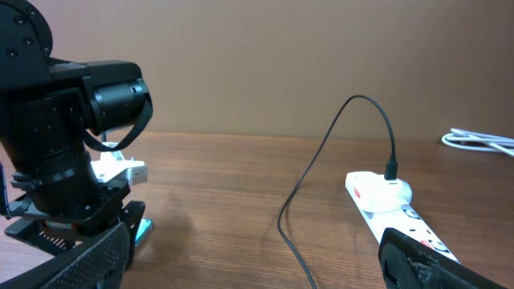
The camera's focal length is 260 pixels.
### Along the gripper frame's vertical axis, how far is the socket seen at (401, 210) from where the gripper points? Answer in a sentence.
For the arm to point straight at the socket seen at (401, 210), its up/down shift in gripper coordinates is 0.152m down.

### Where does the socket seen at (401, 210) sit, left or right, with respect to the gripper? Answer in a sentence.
Compared with the jaws, the socket seen at (401, 210) is off to the right.

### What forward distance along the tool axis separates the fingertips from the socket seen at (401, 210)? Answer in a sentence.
Along where the gripper points, the separation between its tips and the socket seen at (401, 210) is 0.205m.

